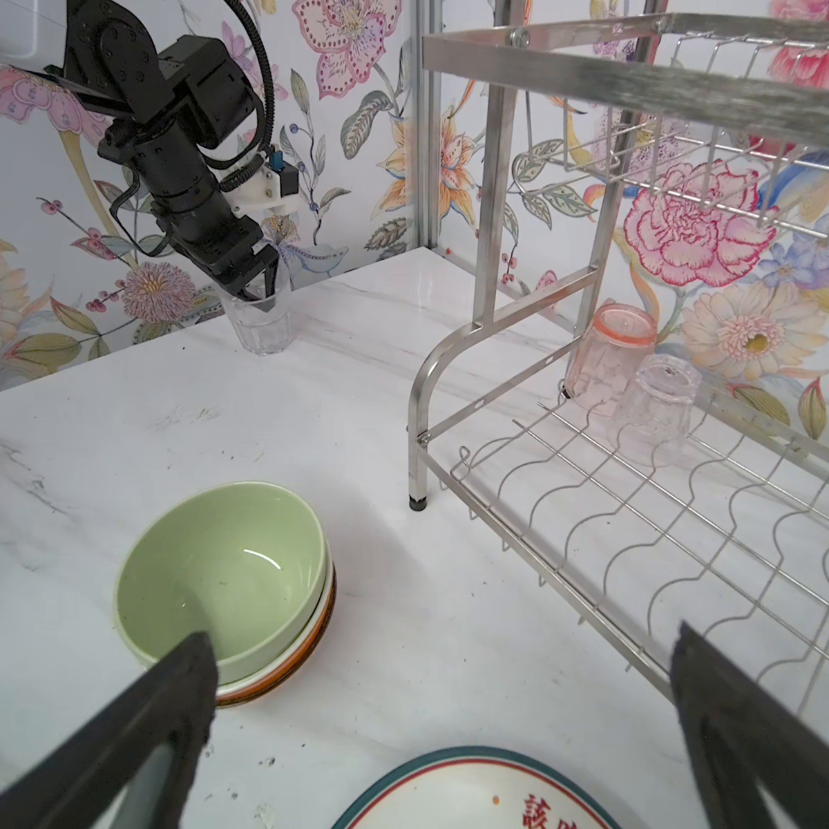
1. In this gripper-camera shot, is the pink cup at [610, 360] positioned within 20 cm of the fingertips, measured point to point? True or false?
False
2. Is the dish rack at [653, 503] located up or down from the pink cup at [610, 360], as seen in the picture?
down
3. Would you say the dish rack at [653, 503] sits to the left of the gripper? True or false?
False
